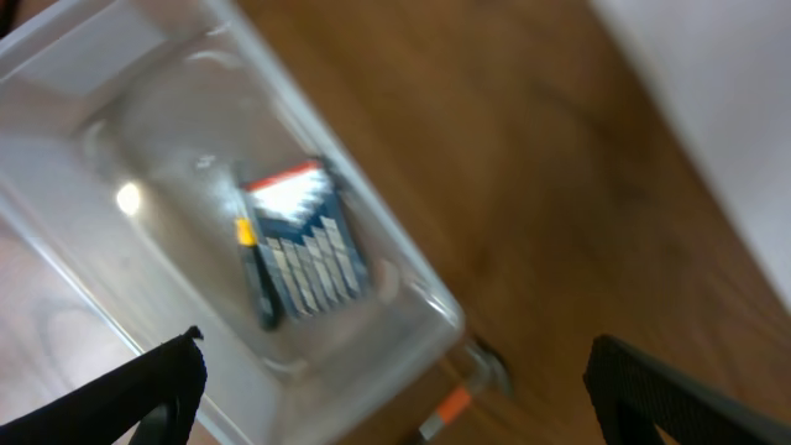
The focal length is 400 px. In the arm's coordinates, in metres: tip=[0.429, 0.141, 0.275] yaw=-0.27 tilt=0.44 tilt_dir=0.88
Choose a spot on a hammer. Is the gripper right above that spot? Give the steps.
Hammer: at (490, 376)
Spot straight below the gripper: (336, 251)
Offset right in the image ~ 0.155 m
Offset up in the image ~ -0.130 m
Image right, in the arm's axes = (cos(yaw), sin(yaw)) = (cos(-0.27), sin(-0.27)) = (0.964, -0.267)
Image up, in the arm's axes = (-sin(yaw), cos(yaw)) = (0.267, 0.964)
Move = offset right * image right + offset up * image up = 0.155 * (0.964, -0.267) + (-0.130) * (0.267, 0.964) = (0.115, -0.167) m
Goal = tip + move = (0.429, 0.141) + (0.115, -0.167) = (0.544, -0.026) m
Distance to move = sqrt(0.115**2 + (-0.167)**2) = 0.203 m
Lined up (within 0.02 m)? 0.203 >= 0.02, so no
